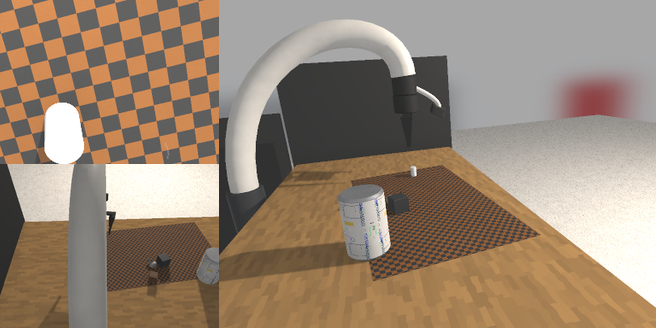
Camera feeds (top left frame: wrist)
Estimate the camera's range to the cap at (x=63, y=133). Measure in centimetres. approximately 16.5 centimetres
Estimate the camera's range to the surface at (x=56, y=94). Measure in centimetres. approximately 18.9 centimetres
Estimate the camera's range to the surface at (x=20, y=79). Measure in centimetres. approximately 18.4 centimetres
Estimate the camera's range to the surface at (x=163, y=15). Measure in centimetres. approximately 18.4 centimetres
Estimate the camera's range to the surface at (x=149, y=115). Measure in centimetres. approximately 19.9 centimetres
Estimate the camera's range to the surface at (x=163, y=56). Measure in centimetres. approximately 19.0 centimetres
